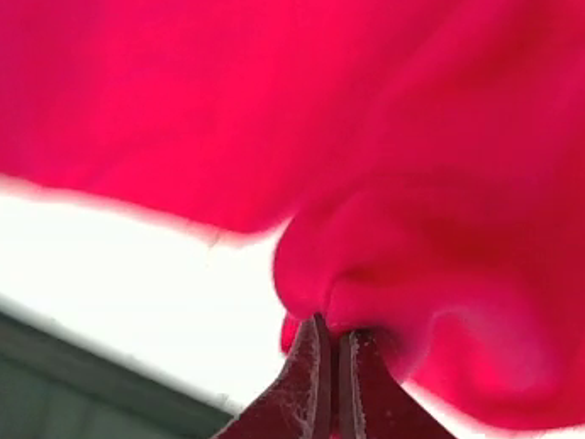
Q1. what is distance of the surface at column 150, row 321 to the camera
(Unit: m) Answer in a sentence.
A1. The surface at column 150, row 321 sits 0.343m from the camera.

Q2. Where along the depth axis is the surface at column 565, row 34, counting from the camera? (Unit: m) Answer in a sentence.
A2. The camera sees the surface at column 565, row 34 at a depth of 0.244m.

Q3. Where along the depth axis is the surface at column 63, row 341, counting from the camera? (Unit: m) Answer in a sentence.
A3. The camera's distance to the surface at column 63, row 341 comes out to 0.367m.

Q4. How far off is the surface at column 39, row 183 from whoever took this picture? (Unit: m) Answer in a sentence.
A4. The surface at column 39, row 183 sits 0.353m from the camera.

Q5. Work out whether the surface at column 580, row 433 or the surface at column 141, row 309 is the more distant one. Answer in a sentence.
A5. As for the surface at column 580, row 433 and the surface at column 141, row 309, the farther away is the surface at column 141, row 309.

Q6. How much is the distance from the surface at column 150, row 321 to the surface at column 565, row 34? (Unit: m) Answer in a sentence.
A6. The distance of the surface at column 150, row 321 from the surface at column 565, row 34 is about 0.235m.

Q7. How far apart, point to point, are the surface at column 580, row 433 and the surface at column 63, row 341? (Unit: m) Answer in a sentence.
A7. Going straight from the surface at column 580, row 433 to the surface at column 63, row 341 covers 0.266m.

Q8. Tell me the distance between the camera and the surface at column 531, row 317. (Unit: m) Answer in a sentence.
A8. In this image, the depth of the surface at column 531, row 317 is roughly 0.247m.

